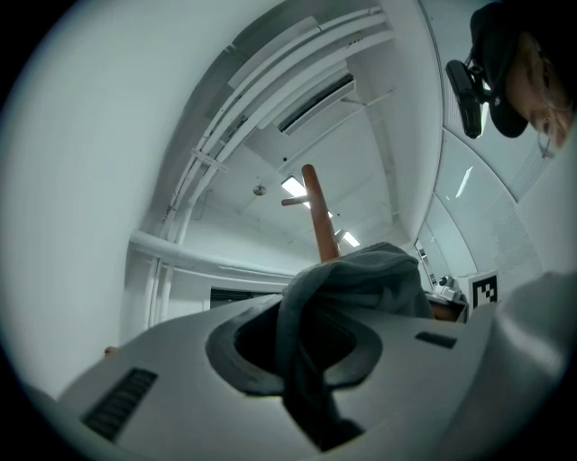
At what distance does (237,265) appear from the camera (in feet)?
5.360

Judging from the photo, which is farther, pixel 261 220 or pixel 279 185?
pixel 261 220

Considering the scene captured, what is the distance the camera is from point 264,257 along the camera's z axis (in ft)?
8.062

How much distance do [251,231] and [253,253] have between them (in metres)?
0.417

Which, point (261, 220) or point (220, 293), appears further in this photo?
point (261, 220)

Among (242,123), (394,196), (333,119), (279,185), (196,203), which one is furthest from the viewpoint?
(394,196)

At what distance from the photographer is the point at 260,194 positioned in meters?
1.751

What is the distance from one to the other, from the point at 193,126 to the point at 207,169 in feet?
1.778

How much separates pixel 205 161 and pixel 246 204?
4.152ft

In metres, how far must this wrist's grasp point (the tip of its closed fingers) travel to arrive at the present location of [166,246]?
1.506

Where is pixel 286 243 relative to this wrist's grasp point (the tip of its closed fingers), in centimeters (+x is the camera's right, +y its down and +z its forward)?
(-4.5, 24.6, 301.9)

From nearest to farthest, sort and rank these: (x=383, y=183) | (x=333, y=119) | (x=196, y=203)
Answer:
(x=333, y=119) → (x=196, y=203) → (x=383, y=183)

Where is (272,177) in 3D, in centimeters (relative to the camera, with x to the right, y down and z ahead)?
(-23.0, -81.0, 198.8)

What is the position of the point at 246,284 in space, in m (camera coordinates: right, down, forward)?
(-0.696, 0.905, 2.158)

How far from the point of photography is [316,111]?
98.2 cm

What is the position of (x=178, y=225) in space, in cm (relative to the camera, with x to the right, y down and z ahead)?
(-134.9, -6.4, 140.8)

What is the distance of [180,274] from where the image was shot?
1.398 meters

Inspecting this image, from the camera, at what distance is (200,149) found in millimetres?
972

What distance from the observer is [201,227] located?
5.615 ft

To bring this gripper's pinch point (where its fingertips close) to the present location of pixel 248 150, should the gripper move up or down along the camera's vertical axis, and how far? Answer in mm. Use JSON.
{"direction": "up", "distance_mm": 1082}

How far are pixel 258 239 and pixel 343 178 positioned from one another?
1.912 meters

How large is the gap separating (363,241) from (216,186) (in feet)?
14.951

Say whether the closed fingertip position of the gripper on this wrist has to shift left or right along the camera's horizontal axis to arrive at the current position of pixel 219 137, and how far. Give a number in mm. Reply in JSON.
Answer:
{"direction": "left", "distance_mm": 582}

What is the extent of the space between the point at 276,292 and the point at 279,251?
83.9cm

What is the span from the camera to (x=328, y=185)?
231.3 centimetres

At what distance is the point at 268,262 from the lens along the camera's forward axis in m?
2.466
